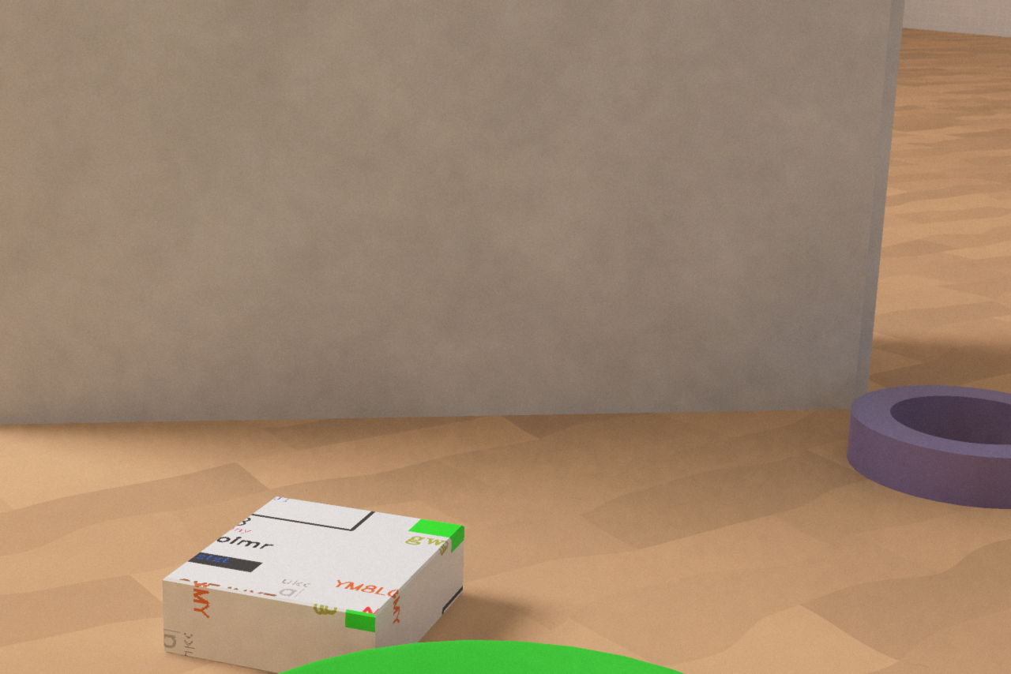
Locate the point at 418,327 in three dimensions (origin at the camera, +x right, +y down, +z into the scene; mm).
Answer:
(-44, -5, 783)

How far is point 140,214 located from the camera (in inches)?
29.39

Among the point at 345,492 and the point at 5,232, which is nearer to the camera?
the point at 345,492

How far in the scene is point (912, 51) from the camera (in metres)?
3.549

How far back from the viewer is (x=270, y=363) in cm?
77.6

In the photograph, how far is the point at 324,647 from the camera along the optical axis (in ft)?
1.672

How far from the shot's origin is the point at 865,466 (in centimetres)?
72.7

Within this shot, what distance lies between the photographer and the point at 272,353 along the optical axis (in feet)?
2.541

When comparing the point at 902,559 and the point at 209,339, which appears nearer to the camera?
the point at 902,559

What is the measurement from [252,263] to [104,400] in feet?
0.330

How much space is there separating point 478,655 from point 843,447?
1.077 ft

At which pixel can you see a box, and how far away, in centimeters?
(312, 586), 52.1 centimeters

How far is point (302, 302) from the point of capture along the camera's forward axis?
30.33 inches

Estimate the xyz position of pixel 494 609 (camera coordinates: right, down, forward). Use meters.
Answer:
(-0.004, 0.101, 0.573)

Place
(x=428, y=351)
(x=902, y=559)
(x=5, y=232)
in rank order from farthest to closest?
(x=428, y=351), (x=5, y=232), (x=902, y=559)

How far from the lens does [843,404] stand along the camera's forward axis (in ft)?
2.727

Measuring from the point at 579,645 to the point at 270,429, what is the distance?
0.886ft

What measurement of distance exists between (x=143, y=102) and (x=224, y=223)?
0.226 ft
